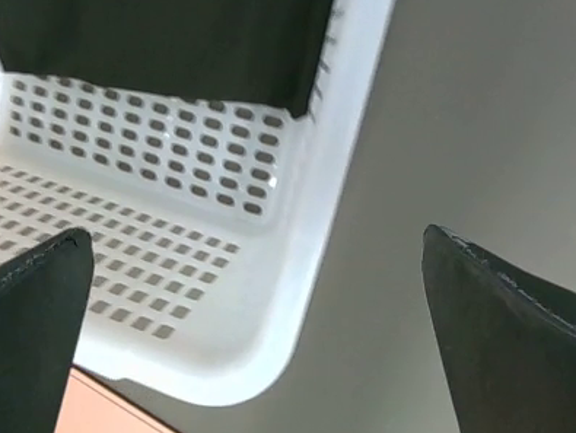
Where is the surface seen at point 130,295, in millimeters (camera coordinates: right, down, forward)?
(-70, 35, 253)

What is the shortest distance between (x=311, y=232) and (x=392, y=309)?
0.126 meters

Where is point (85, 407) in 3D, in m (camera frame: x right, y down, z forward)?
(-0.131, 0.123, 0.369)

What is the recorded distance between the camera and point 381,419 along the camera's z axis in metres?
0.317

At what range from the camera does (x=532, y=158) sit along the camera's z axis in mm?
267

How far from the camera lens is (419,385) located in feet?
1.007

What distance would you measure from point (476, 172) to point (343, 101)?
0.119 meters

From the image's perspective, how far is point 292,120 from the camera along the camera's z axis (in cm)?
28.6

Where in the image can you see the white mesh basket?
(215, 363)

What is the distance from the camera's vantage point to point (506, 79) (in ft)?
0.858

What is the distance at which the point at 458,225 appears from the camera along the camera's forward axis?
283 millimetres

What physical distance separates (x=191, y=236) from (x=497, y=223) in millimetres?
151

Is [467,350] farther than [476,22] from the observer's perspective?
No

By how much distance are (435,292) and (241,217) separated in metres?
0.174

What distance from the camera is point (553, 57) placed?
10.02 inches

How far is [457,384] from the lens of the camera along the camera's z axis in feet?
0.423

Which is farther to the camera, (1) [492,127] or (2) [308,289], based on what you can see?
(1) [492,127]

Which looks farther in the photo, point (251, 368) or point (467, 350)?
point (251, 368)
